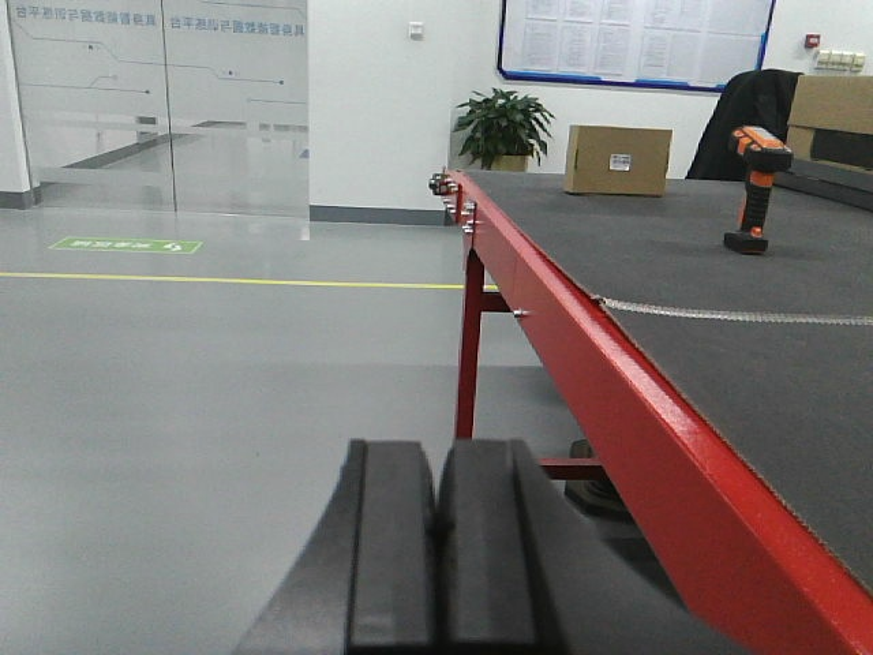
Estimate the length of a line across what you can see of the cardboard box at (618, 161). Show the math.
Actual span ≈ 23.9 cm
Edges: (568, 158), (667, 164)
Span in pixels = √((667 − 568)² + (164 − 158)²) = 99 px
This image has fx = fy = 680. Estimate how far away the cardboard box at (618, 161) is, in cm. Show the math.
Depth = focal length × actual span ÷ span in pixels = 680 × 23.9 ÷ 99 = 164.2 cm
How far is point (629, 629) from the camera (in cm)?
7.5
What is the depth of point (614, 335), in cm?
72.9
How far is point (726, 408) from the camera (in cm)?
55.6
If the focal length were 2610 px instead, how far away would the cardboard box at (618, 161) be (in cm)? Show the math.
Depth = focal length × actual span ÷ span in pixels = 2610 × 23.9 ÷ 99 = 630.1 cm
